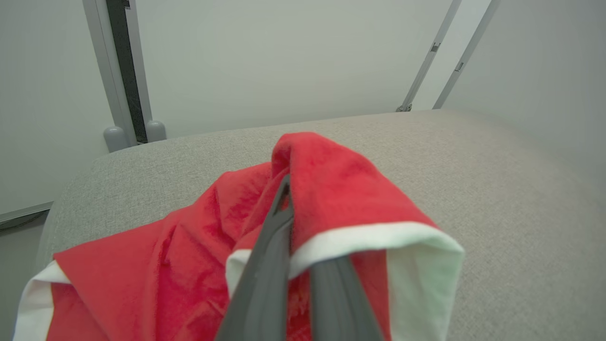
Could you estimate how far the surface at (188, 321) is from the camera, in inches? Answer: 5.3 in
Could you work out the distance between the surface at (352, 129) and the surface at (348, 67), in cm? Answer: 42.5 cm
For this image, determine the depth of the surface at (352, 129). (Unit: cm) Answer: 42.7 cm
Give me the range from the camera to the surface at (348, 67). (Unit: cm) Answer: 75.6 cm
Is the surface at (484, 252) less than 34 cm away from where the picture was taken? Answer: yes
